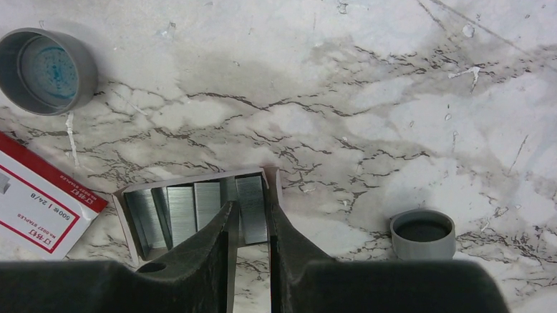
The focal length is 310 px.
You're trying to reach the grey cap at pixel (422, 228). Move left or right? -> right
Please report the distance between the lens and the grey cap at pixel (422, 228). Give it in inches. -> 6.1
